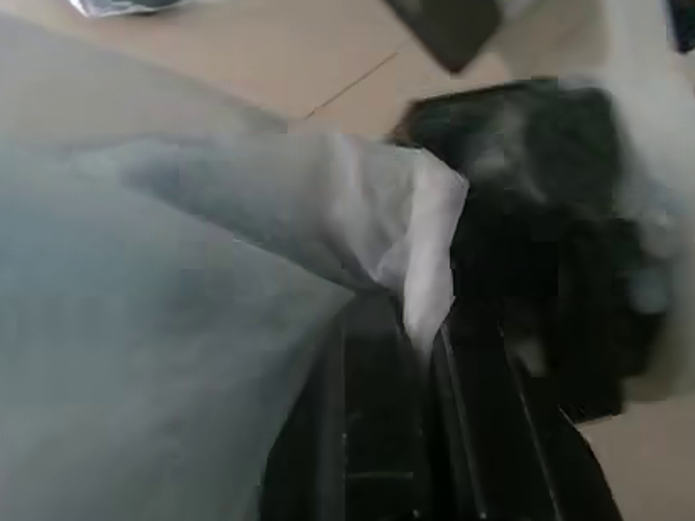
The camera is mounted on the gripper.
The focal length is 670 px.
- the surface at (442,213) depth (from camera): 3.4 inches
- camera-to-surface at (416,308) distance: 3.1 inches
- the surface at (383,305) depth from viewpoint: 3.1 inches
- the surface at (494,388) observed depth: 2.7 inches
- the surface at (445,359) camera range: 2.8 inches
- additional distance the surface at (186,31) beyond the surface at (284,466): 16.2 inches
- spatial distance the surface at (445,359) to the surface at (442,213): 0.9 inches
